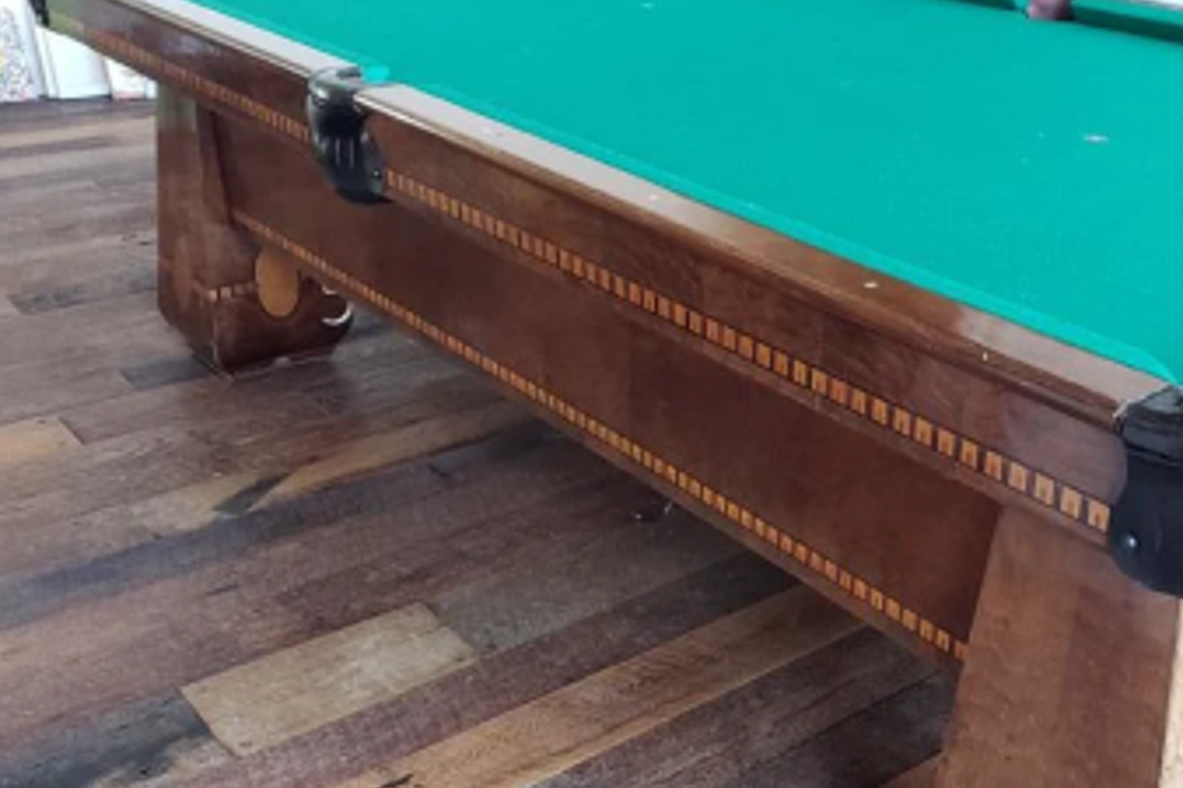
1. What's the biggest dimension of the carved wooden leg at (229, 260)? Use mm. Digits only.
611
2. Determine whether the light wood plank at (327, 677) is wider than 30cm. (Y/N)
N.
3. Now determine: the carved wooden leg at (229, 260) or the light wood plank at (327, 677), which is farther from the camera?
carved wooden leg
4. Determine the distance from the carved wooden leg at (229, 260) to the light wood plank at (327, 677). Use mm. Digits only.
1293
